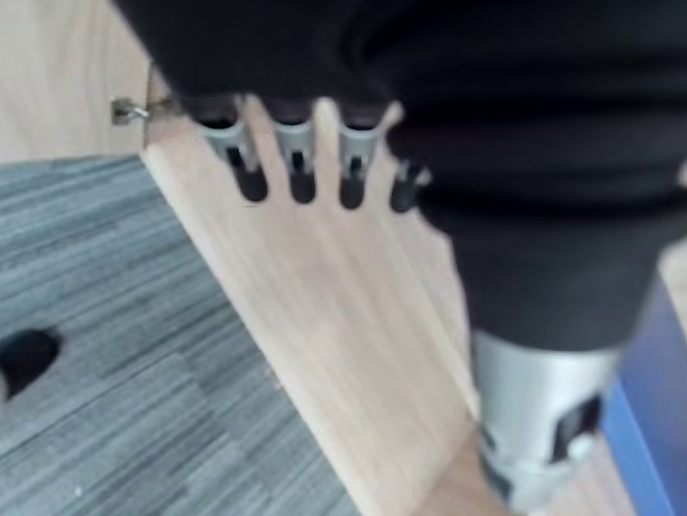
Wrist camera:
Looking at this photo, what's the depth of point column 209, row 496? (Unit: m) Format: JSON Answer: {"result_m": 0.531}
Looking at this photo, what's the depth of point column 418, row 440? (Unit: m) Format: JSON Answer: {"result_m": 0.667}
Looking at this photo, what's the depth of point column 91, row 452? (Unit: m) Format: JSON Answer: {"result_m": 0.473}
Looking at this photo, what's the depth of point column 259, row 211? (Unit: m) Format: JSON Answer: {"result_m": 0.596}
